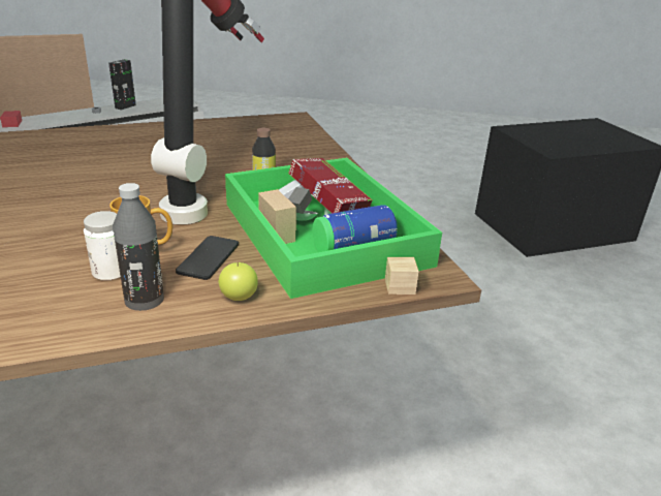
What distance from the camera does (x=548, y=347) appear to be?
1.97m

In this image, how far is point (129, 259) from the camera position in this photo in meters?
0.92

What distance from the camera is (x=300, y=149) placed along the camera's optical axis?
1654 millimetres

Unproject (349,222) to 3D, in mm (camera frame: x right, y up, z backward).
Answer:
(36, 48, -1110)

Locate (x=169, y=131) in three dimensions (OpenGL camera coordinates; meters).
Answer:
(-0.321, 0.232, -1.157)

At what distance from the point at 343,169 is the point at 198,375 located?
80.5 centimetres

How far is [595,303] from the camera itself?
2211 mm

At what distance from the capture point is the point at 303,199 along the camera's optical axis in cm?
119.2

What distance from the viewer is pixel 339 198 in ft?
3.86

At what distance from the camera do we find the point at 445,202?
9.598 feet

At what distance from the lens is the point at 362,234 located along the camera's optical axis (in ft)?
3.66

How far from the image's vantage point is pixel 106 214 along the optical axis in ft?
3.34

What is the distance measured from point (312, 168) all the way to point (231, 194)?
184 mm

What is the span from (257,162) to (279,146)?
1.046 feet

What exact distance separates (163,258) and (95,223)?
162mm

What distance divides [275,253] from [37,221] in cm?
55.1

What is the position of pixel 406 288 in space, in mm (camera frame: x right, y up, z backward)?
(133, -72, -1039)

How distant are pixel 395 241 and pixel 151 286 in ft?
1.41
